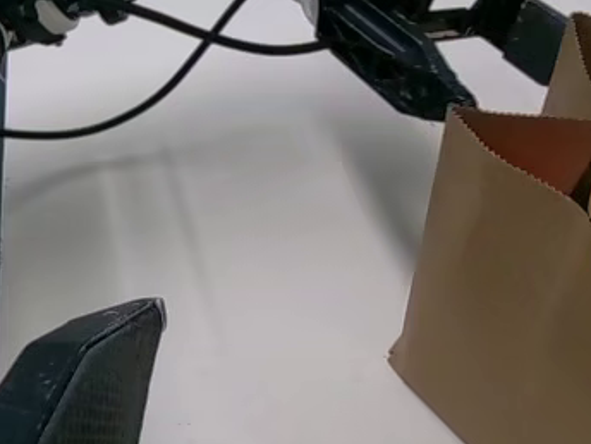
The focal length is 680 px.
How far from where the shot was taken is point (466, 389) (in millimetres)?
277

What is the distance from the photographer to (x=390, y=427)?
307 mm

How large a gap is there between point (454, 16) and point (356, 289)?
0.471 feet

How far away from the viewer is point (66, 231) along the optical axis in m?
0.38

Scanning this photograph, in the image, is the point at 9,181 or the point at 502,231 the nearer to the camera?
the point at 502,231

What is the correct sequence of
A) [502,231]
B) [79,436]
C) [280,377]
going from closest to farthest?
1. [79,436]
2. [502,231]
3. [280,377]

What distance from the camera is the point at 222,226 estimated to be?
38.0 cm

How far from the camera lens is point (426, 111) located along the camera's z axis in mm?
246

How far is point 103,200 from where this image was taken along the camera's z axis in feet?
1.29

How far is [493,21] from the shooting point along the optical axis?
0.31m

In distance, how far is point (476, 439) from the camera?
0.947 feet

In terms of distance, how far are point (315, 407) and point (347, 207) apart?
0.12 metres

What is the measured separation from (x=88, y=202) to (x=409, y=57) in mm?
223

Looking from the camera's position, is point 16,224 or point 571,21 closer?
point 571,21

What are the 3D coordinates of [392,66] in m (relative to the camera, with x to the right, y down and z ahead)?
(0.036, -0.057, 0.248)

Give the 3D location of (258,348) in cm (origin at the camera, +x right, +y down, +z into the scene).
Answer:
(-1.8, 6.2, 33.5)

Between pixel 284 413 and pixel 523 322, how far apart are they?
0.431ft

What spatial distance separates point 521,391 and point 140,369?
19.1cm

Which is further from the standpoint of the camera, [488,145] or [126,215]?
[126,215]

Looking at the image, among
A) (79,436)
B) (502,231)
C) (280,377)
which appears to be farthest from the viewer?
(280,377)

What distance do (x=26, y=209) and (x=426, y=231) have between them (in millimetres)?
244

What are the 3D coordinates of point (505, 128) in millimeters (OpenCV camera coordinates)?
(67, -30, 213)

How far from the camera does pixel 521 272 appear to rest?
215 mm
